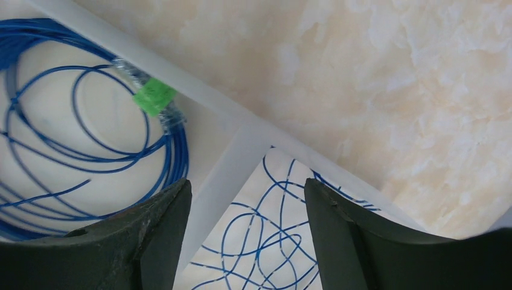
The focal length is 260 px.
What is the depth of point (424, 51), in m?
0.18
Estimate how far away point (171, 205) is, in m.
0.11
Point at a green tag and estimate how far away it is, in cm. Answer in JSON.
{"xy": [153, 96], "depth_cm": 14.3}
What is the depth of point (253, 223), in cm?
20.7
